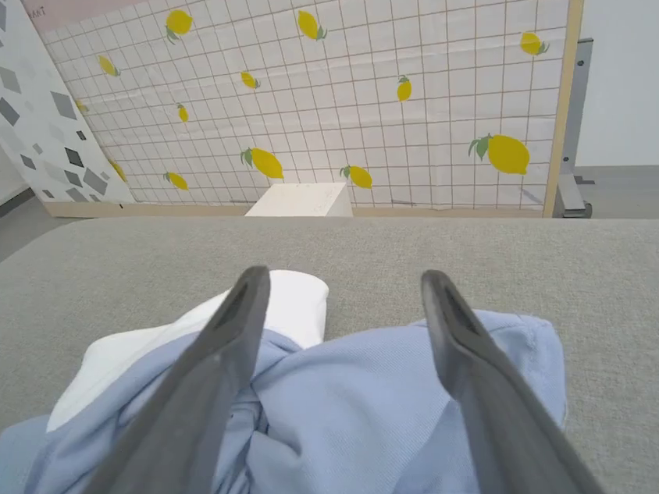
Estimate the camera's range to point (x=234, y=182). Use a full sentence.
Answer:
Point (x=234, y=182) is at a depth of 1.126 m.
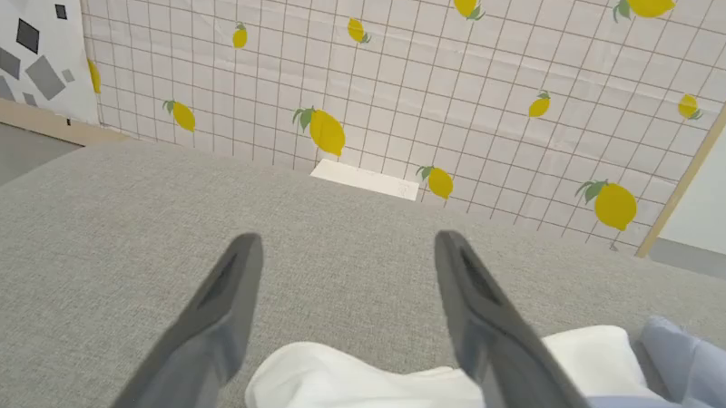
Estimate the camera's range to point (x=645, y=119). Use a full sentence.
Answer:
Point (x=645, y=119) is at a depth of 0.822 m.
